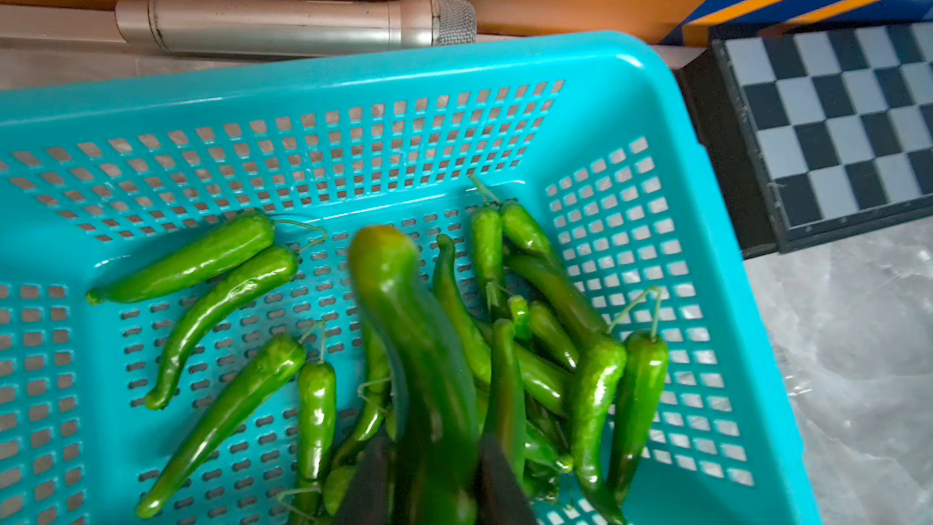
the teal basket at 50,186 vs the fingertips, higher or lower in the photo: higher
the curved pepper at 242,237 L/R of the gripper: left
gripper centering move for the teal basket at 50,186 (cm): left by 16.1 and up by 3.1
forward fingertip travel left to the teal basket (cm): 9.3
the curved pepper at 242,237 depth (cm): 21.3
